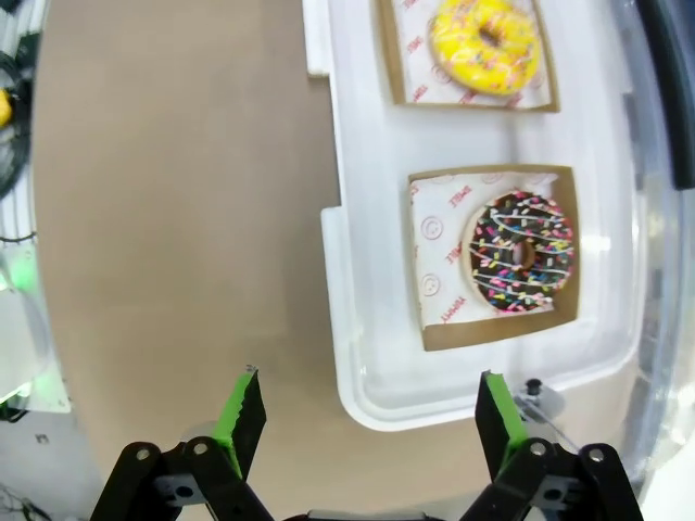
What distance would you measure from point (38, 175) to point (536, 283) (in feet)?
1.402

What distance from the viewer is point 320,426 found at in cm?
32.2

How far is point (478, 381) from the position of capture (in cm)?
32.0

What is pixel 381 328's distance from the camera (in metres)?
0.303

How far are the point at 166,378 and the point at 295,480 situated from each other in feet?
0.494

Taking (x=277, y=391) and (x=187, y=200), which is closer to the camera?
(x=187, y=200)

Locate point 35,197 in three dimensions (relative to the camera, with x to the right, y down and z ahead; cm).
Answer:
(-27.6, -6.4, 26.6)

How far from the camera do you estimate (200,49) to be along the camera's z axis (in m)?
0.266

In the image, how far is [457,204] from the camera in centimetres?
29.9

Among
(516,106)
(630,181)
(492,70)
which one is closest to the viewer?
(492,70)

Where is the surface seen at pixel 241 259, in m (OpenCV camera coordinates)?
(-0.081, -0.008, 0.294)

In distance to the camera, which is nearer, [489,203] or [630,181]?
[489,203]

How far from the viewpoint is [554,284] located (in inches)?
11.08

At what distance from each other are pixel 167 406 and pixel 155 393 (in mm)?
15

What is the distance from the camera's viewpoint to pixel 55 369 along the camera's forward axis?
42.3cm

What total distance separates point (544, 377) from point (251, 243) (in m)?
0.282

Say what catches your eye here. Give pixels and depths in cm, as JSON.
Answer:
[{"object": "sprinkled donut", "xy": [520, 253], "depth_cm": 28.0}]

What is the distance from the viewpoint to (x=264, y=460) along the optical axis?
12.71 inches
